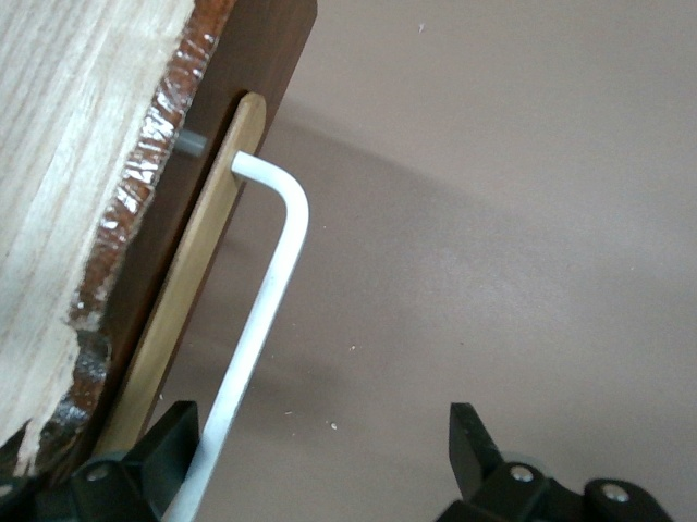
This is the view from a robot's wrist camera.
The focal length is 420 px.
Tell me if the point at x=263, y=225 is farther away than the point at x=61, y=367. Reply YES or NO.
YES
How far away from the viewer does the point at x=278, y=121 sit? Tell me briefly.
Relative to the camera, the point at x=278, y=121 sits at a depth of 11.8 inches.
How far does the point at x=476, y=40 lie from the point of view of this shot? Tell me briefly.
The camera is separated from the point at x=476, y=40 by 12.3 inches.
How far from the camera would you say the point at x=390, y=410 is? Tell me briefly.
The point at x=390, y=410 appears at a camera distance of 11.5 inches.
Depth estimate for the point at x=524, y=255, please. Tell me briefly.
The point at x=524, y=255 sits 11.9 inches from the camera.
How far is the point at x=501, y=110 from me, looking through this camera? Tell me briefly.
Seen from the camera, the point at x=501, y=110 lies at a depth of 12.2 inches.
